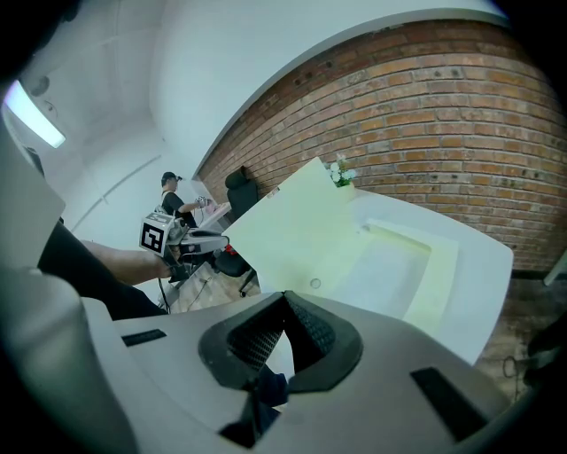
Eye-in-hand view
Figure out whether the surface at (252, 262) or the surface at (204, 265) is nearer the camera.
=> the surface at (252, 262)
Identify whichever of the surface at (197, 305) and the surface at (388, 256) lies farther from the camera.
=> the surface at (197, 305)
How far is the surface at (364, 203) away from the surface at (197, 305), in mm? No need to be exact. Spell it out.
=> two thousand three hundred sixty millimetres
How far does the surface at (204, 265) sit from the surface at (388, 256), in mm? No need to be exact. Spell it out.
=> three thousand seventeen millimetres
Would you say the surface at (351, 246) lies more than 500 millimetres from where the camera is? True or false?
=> false
